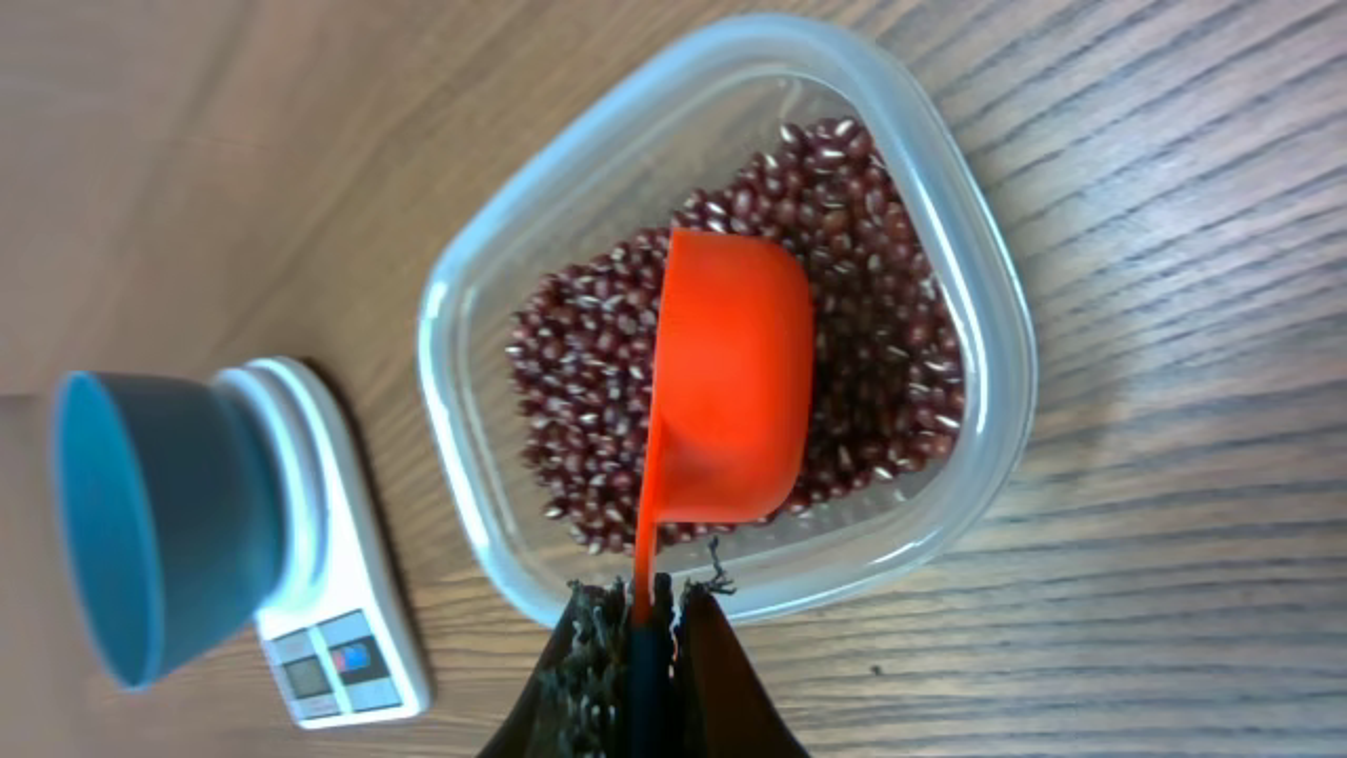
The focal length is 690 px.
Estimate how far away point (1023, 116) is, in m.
0.167
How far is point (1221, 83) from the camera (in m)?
0.144
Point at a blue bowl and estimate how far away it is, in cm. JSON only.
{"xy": [165, 474], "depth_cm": 30.9}
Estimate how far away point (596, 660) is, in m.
0.070
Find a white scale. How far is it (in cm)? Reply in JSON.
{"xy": [333, 630], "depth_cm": 37.9}
